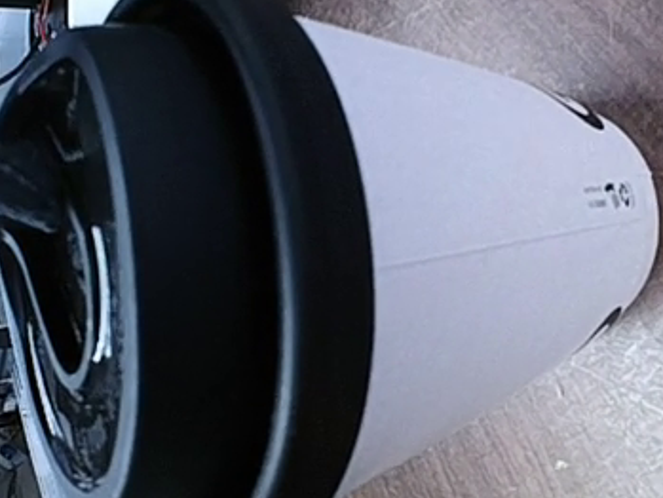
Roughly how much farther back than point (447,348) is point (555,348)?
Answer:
My estimate is 28 millimetres.
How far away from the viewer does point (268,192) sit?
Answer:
Roughly 61 millimetres.
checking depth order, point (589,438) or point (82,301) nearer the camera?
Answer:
It's point (82,301).
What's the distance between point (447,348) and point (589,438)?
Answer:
It's about 109 millimetres.
